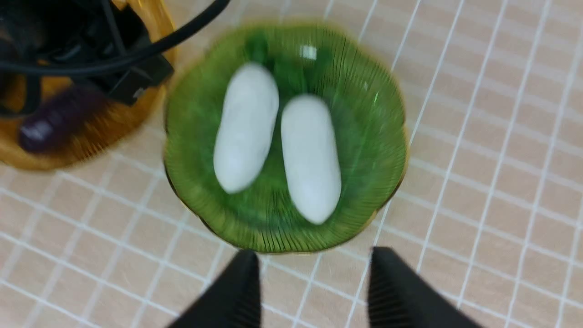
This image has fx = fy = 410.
I need the actual distance from pixel (531, 22) to pixel (258, 58), not the on-screen one.
=> 33.0 cm
Work out whether pixel (531, 22) or pixel (7, 279) is the more distant one.
=> Pixel (531, 22)
Estimate the camera's range to pixel (355, 233).
=> 39.2 cm
